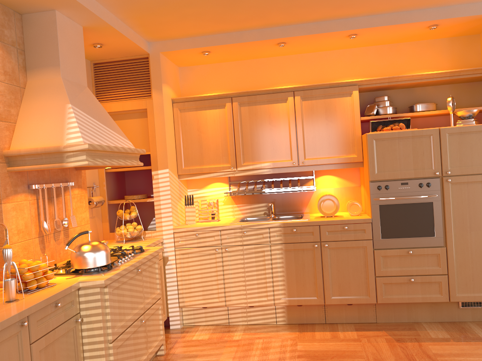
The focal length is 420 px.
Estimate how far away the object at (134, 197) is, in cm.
411.8
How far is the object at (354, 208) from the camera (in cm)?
388.7
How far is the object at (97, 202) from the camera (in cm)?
374.9
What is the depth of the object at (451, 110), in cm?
371.2
